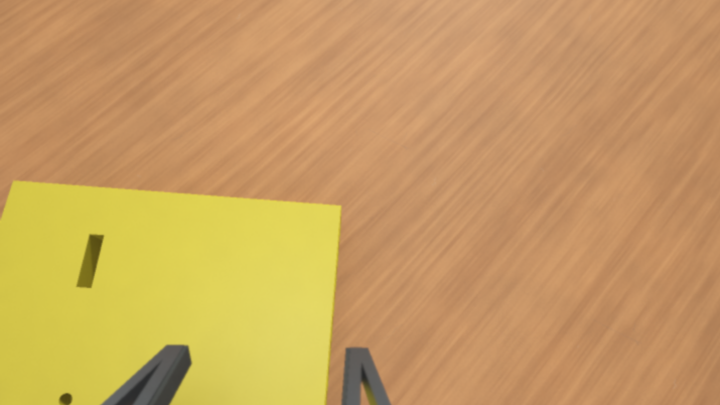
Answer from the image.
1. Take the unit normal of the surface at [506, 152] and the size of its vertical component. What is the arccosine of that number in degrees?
0
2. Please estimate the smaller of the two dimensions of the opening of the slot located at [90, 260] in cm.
0.7
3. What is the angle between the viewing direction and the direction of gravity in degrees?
21
